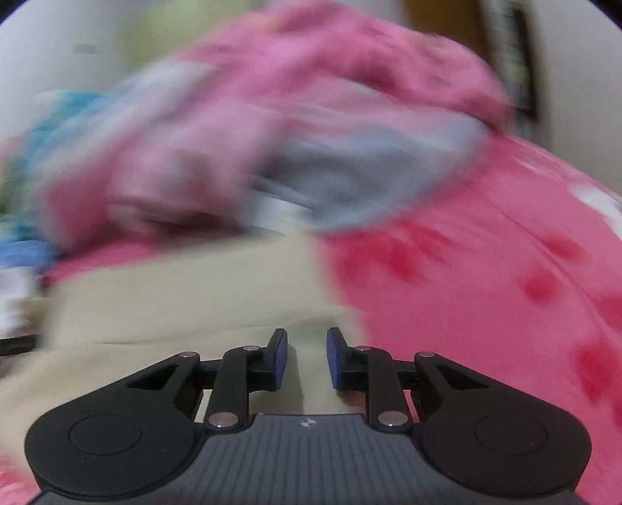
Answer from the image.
> Which one is less deep in the scene, the spot at [83, 183] or the spot at [101, 91]?
The spot at [83, 183]
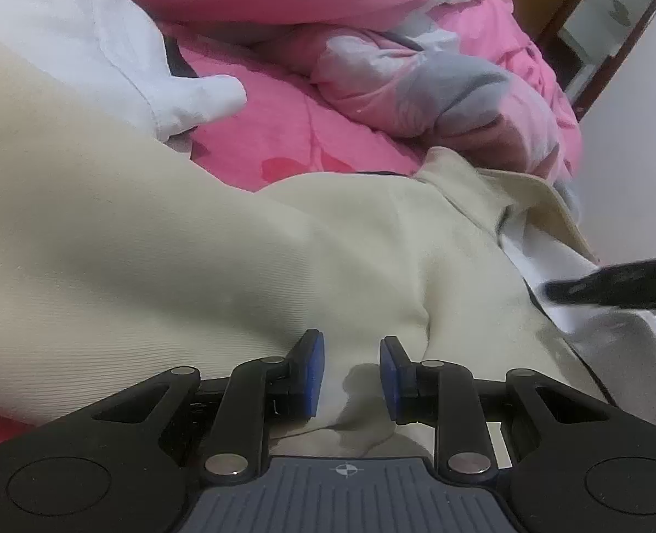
> Which one is less deep in the scene, the spot at [332, 34] or the spot at [652, 217]?
The spot at [332, 34]
